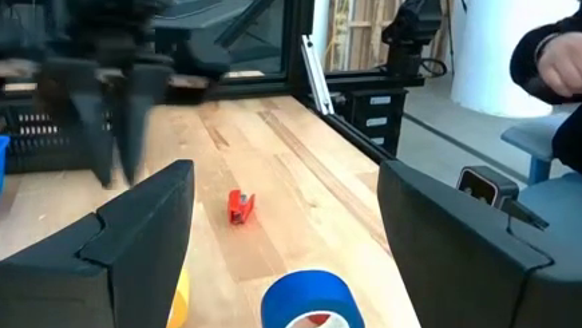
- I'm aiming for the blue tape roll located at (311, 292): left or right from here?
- It's right for the blue tape roll located at (311, 292).
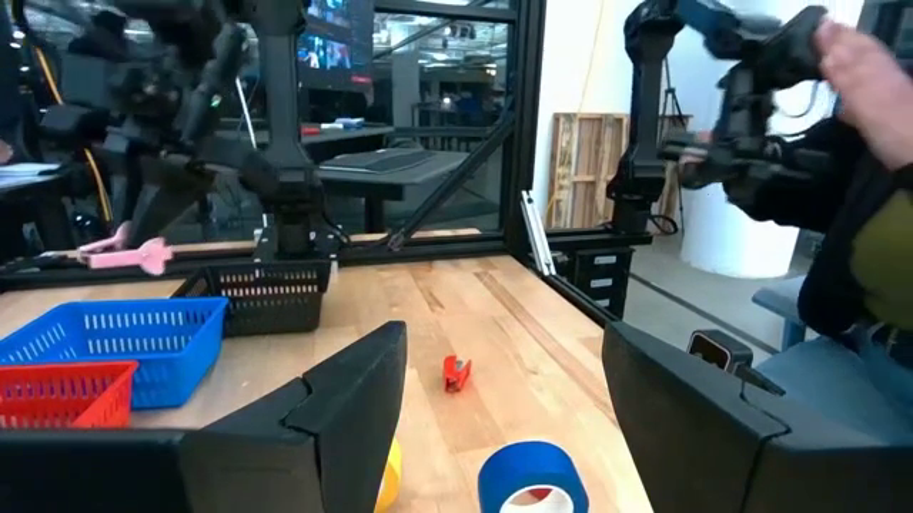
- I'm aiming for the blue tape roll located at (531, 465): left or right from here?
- It's right for the blue tape roll located at (531, 465).
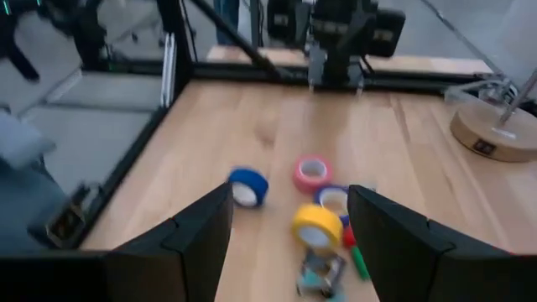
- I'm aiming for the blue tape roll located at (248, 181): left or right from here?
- It's left for the blue tape roll located at (248, 181).
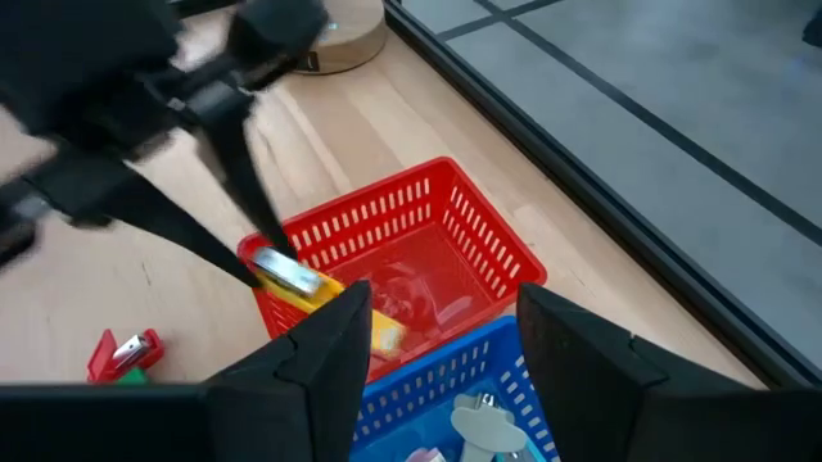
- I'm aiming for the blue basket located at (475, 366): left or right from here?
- It's right for the blue basket located at (475, 366).
